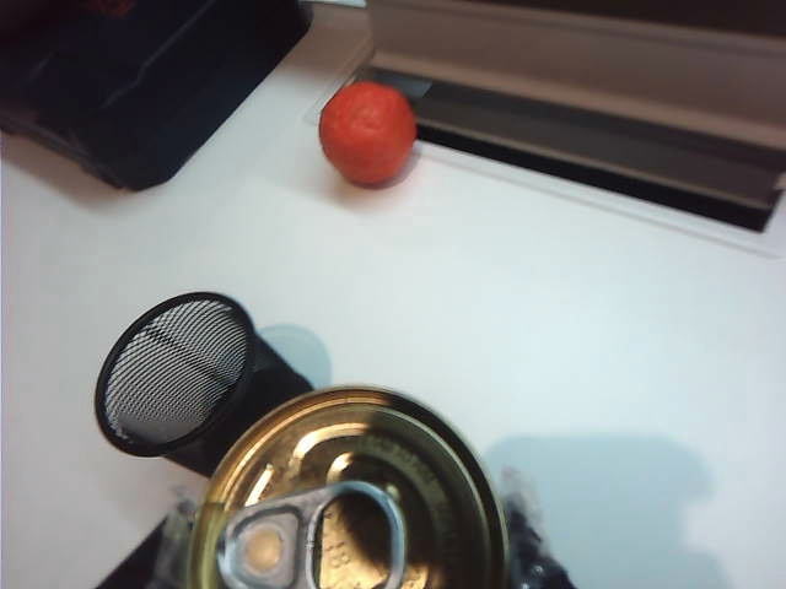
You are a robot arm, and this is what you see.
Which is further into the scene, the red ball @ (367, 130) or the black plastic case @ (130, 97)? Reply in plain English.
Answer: The black plastic case is the farther one.
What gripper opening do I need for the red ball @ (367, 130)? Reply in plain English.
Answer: My estimate is 2.8 in.
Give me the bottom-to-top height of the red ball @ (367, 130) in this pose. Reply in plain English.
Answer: Its top is 2.8 in up.
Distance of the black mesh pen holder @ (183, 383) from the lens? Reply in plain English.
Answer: Estimated at 13.5 in.
